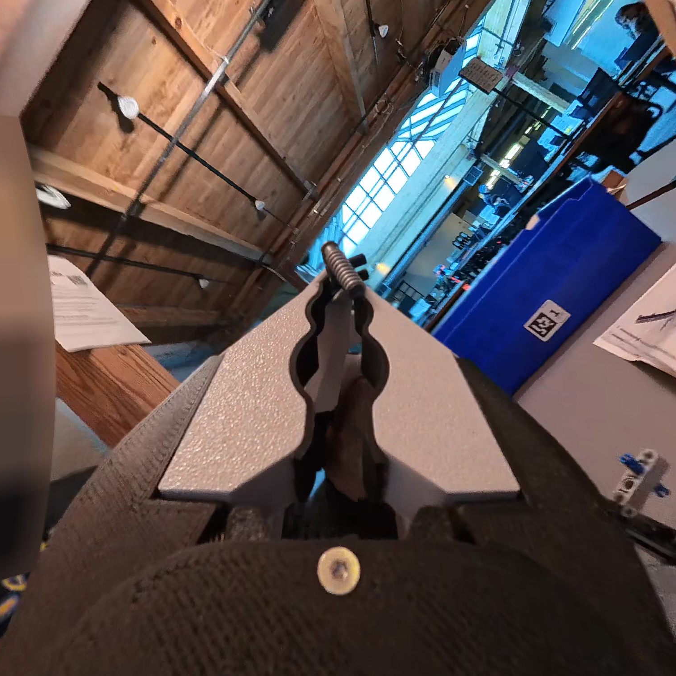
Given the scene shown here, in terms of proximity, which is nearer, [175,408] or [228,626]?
[228,626]

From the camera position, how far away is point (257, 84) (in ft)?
11.108

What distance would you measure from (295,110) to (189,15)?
1684 mm

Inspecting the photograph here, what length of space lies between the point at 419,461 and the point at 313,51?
15.278ft

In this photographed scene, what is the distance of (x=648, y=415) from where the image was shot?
0.744ft

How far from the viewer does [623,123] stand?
275.3 centimetres

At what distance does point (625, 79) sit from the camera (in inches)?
143.98

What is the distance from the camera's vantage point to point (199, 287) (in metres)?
4.968

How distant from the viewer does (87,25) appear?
2070mm

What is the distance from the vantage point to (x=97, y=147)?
2641 mm

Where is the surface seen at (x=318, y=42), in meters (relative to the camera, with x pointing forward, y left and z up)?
(3.575, 0.213, 3.079)

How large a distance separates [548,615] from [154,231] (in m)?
4.270

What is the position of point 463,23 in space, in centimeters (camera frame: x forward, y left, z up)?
(454.8, -164.5, 417.3)

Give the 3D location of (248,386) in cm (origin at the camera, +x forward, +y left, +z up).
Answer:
(8.6, 2.1, -1.1)

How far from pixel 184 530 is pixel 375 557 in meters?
0.031

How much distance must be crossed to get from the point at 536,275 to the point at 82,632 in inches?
17.70

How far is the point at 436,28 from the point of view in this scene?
454.8 cm

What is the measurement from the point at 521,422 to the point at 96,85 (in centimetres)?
329.8

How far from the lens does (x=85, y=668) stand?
43 millimetres
